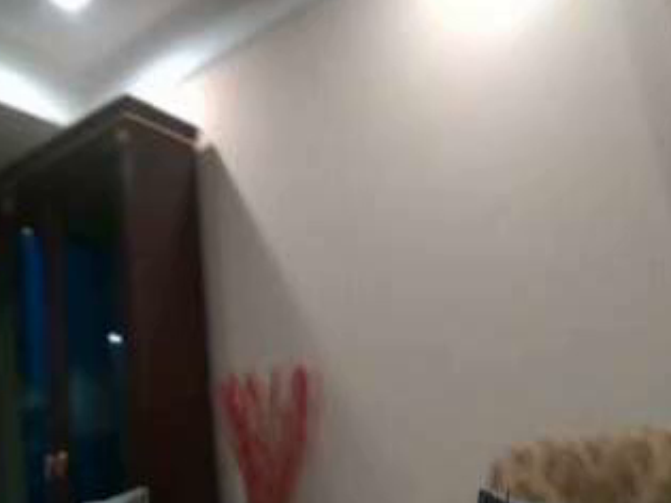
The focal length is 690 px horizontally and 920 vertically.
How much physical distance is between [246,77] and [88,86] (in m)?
0.951

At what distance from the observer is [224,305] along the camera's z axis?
2770mm

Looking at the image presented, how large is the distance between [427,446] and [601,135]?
2.909 ft

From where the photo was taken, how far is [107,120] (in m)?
2.602

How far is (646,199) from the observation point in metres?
2.034

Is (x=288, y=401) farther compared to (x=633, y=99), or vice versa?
(x=288, y=401)

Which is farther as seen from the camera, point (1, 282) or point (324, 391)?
point (1, 282)

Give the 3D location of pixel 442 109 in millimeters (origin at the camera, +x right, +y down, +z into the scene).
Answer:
(349, -356, 2389)

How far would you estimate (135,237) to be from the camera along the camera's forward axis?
2506 millimetres

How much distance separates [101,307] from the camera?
8.339 feet

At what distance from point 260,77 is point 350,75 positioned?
422 mm

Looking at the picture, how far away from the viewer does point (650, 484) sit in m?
1.672

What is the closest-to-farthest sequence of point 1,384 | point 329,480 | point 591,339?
1. point 591,339
2. point 329,480
3. point 1,384

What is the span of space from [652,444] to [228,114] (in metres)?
1.855

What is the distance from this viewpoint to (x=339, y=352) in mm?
2469

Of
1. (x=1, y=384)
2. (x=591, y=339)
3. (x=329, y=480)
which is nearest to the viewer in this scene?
(x=591, y=339)

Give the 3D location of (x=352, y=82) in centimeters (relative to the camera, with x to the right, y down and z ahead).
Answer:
(5.2, -46.6, 258.7)

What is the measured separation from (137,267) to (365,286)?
2.724 ft

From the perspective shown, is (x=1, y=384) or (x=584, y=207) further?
(x=1, y=384)

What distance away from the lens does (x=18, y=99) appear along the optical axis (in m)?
2.966

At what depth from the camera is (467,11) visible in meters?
2.381

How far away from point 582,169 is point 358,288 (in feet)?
2.567

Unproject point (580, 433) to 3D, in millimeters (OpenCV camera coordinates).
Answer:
(692, 392, 2031)
